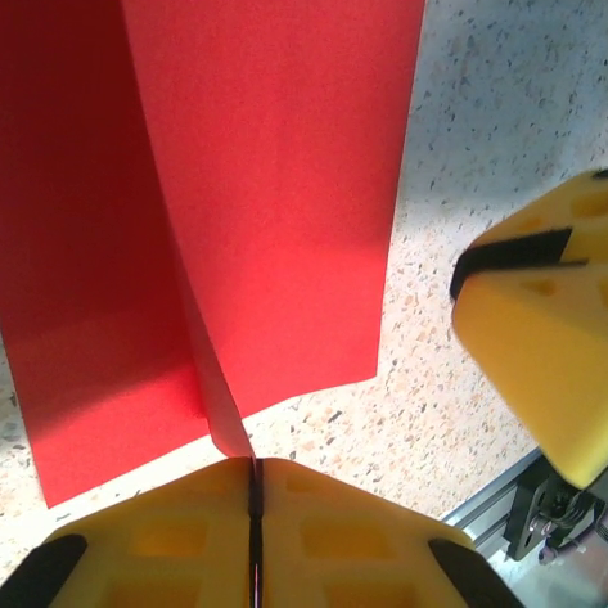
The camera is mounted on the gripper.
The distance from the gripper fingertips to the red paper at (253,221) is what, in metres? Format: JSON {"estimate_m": 0.054}
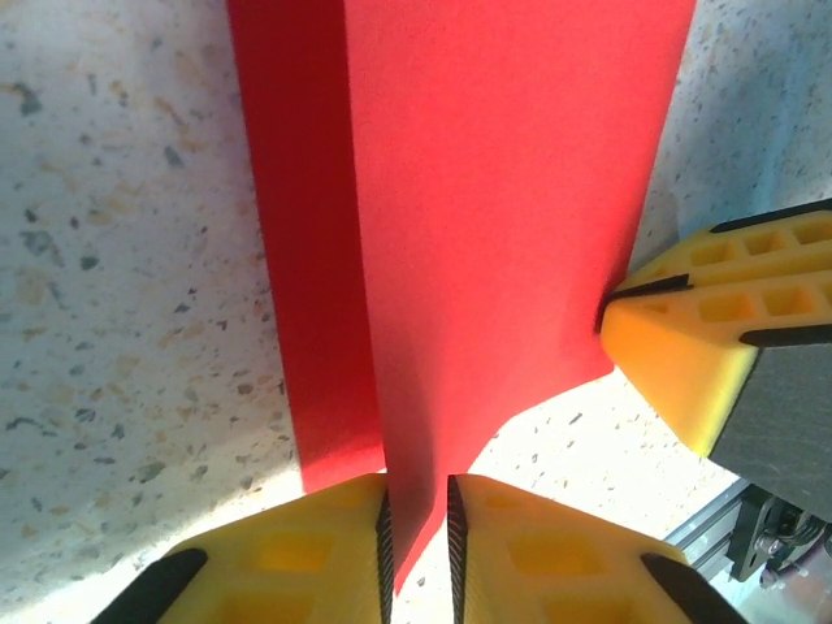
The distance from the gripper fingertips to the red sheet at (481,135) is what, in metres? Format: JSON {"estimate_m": 0.067}
